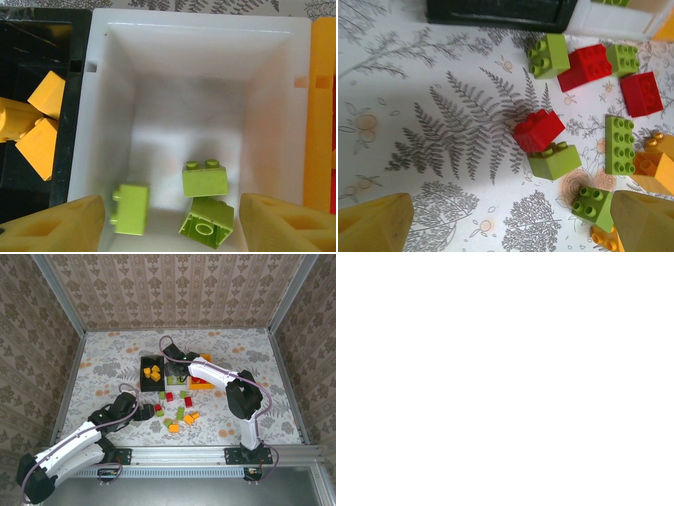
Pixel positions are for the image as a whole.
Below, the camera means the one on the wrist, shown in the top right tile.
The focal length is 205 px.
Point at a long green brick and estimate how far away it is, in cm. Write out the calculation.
Location: (620, 144)
Edges: (620, 117), (620, 174)
Span in pixels = 174 - 117 = 57 px
Actual span ≈ 6.3 cm
Depth = focal length · actual span / span in pixels = 205 · 6.3 / 57 = 22.7 cm
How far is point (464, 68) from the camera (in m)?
0.178
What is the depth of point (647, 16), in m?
0.215
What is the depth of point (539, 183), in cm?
19.2
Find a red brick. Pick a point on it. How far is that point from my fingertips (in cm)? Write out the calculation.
Where the fingertips would meet: pixel (511, 201), depth ≈ 9.4 cm
Red brick: pixel (584, 66), depth ≈ 18.0 cm
Forward = object depth - fingertip depth = 18.0 - 9.4 = 8.6 cm
Right of the fingertips ≈ 6.6 cm
Down from the fingertips ≈ -8.7 cm
Distance = √(forward² + right² + down²) = √(8.6² + 6.6² + (-8.7)²) = 13.9 cm
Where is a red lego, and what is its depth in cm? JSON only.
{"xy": [538, 130], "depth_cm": 16.3}
